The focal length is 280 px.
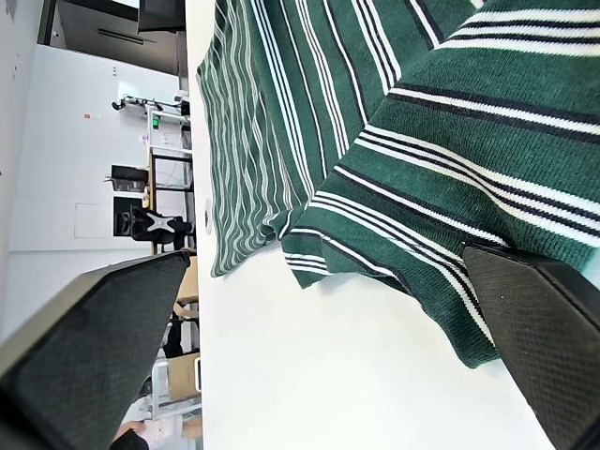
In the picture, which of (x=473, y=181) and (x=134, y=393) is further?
(x=473, y=181)

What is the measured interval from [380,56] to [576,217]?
106mm

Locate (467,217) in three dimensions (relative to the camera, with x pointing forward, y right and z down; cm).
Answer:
(9.8, 5.4, -0.8)

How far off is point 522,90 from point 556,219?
0.038 metres

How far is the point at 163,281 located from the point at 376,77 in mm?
128

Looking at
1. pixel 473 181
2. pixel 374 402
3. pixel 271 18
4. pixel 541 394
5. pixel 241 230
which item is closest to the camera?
pixel 541 394

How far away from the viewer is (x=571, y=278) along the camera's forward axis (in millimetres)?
67

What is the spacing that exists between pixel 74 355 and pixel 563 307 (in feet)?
0.318

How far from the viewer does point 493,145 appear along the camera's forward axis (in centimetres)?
8.6

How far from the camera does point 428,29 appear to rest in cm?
11.2

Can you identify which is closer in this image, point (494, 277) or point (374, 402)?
point (494, 277)

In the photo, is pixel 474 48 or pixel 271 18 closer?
pixel 474 48

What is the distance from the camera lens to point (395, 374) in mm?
137

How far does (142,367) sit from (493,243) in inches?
4.09

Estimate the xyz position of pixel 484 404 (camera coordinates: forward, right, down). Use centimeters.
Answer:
(10.4, 6.3, 6.0)

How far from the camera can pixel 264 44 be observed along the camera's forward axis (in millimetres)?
238

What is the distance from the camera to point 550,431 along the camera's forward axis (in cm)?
6.5

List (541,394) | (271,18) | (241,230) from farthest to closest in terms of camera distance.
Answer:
(241,230) > (271,18) > (541,394)

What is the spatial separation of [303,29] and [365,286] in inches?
6.84

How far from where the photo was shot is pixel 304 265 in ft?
0.587

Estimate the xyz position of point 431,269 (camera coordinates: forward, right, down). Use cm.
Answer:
(11.0, 4.6, 1.1)

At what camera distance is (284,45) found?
21.3 centimetres

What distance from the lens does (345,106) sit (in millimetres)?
156
